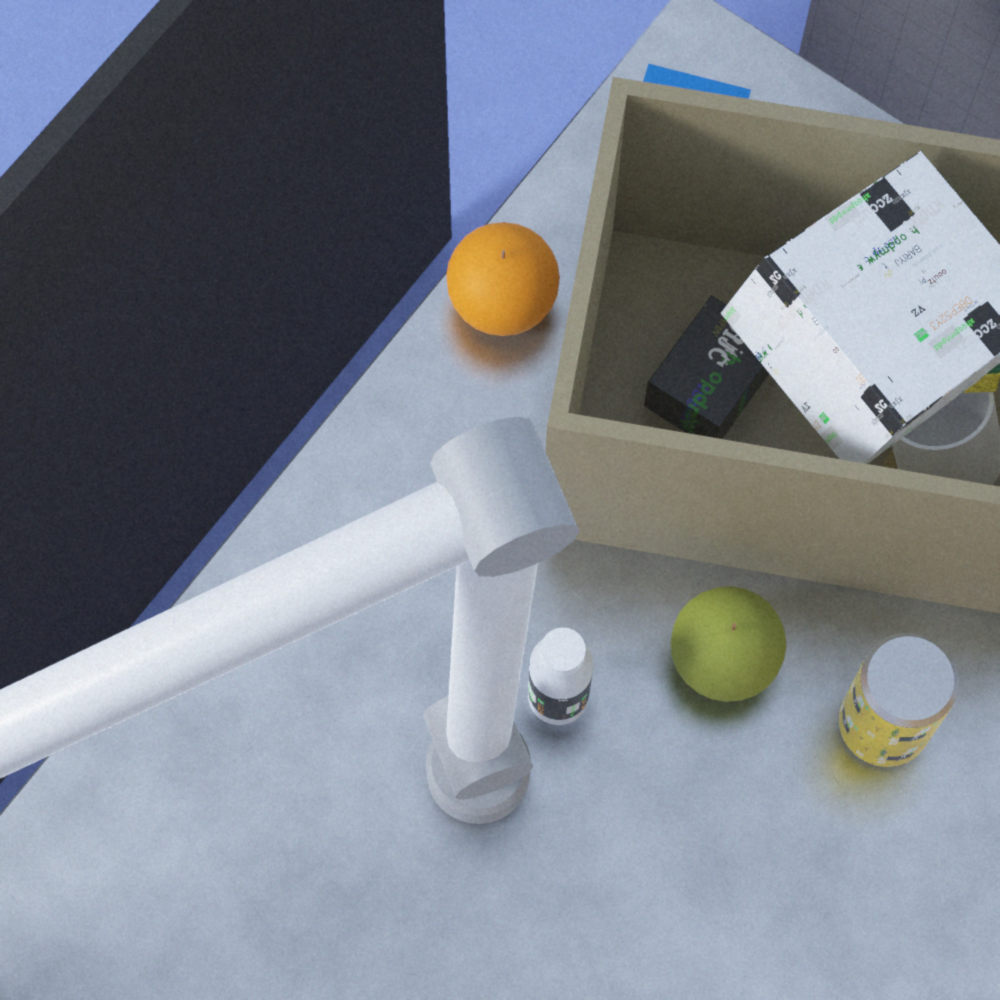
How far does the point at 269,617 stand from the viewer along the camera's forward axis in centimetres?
130.1

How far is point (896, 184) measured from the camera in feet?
5.640

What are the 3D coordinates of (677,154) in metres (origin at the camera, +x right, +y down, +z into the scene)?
(0.126, -0.245, 1.823)

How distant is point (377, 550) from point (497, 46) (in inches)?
68.85

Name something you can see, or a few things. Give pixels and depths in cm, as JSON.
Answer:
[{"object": "bottle", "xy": [560, 677], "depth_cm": 174.0}]

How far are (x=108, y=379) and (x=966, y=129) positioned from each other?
0.887m

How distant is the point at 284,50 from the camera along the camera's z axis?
6.948 feet

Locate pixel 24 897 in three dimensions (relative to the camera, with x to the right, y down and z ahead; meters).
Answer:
(-0.331, 0.277, 1.793)

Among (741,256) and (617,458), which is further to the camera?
(741,256)

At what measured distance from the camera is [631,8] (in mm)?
2957

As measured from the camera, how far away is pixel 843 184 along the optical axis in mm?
1820

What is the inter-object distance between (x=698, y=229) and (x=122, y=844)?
2.033 ft

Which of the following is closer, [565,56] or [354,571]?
[354,571]

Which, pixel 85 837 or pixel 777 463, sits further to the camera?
pixel 85 837

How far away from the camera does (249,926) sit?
1.787m

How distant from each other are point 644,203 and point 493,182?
3.264ft

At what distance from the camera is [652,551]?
6.148ft

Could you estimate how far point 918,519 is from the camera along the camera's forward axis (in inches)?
67.37
